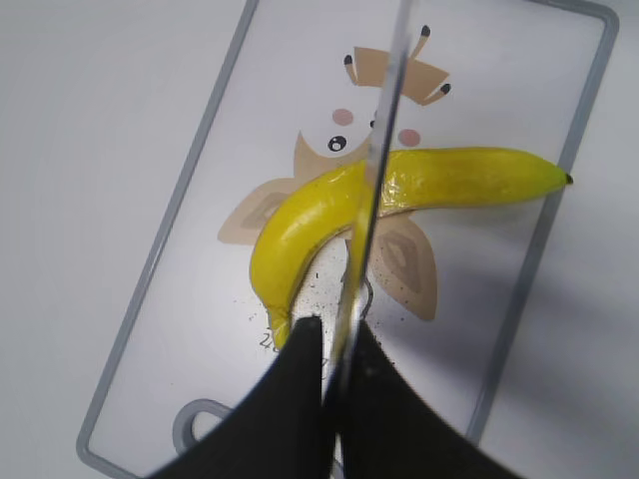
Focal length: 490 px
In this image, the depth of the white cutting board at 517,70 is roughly 29.3 cm.
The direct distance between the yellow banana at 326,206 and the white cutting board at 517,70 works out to 14.2 cm.
